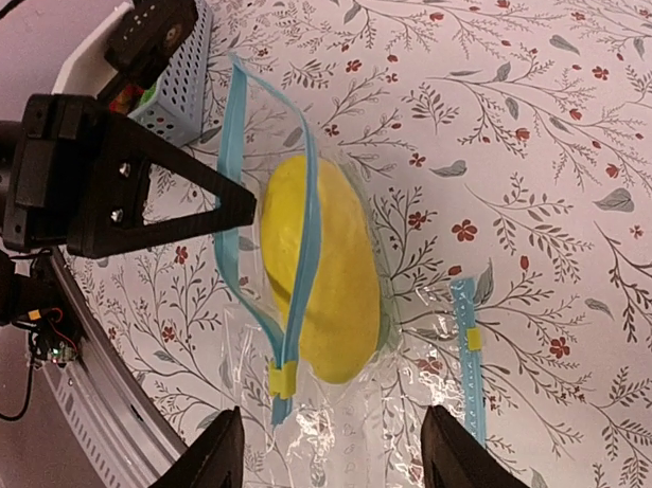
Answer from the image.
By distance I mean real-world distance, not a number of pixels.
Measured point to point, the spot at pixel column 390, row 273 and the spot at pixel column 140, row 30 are 217 millimetres apart.
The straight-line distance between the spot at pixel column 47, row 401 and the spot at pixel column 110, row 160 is 445 millimetres.
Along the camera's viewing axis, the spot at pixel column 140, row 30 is 138 millimetres out.
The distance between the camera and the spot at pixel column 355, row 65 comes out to 324 millimetres.
